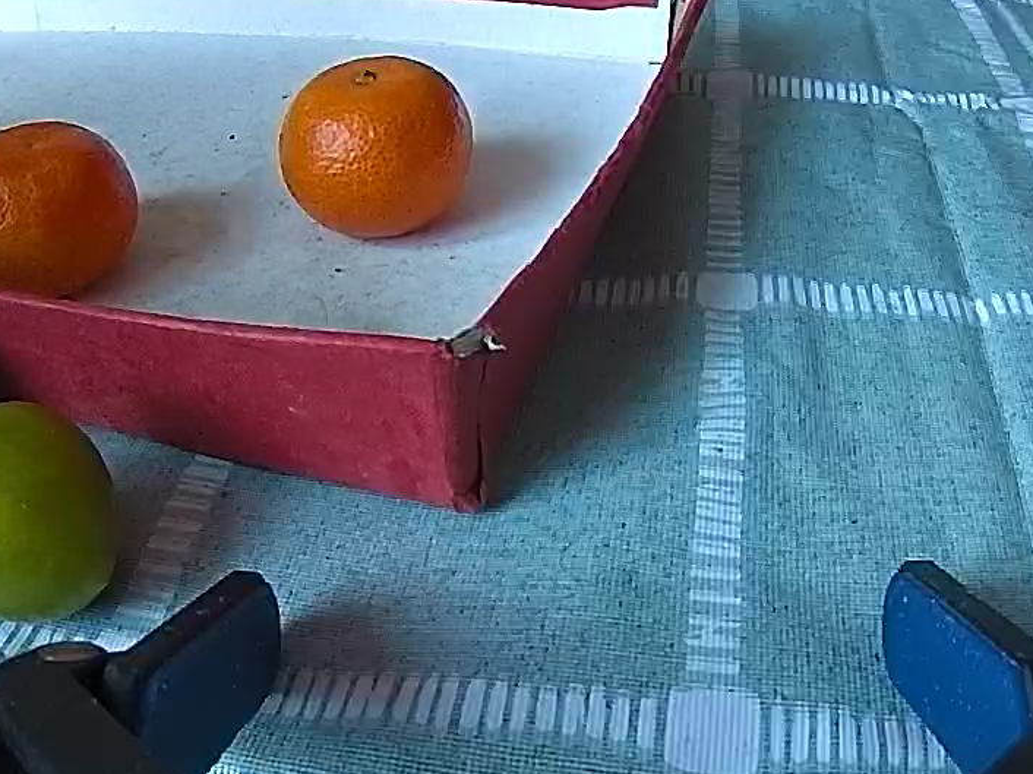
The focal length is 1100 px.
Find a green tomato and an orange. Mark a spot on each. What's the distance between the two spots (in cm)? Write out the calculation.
Green tomato: pixel (12, 512), depth ≈ 14.5 cm
Orange: pixel (378, 135), depth ≈ 22.7 cm
Difference across the image ≈ 8.0 cm
Depth difference = 22.7 - 14.5 = 8.2 cm
Total distance = √(difference across the image² + depth difference²) = √(8.0² + 8.2²) = 11.5 cm
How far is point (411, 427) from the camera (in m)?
0.169
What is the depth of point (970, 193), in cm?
26.2
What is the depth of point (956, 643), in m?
0.115
